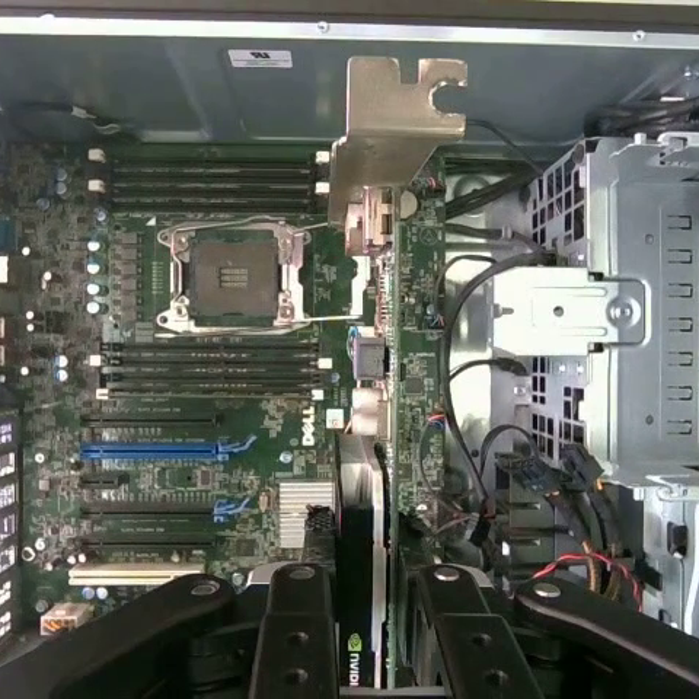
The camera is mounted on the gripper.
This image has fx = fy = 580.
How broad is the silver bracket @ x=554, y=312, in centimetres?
4.7 centimetres

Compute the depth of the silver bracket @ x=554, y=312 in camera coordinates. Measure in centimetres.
31.2 centimetres

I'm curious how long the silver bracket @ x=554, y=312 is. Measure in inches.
3.3 inches

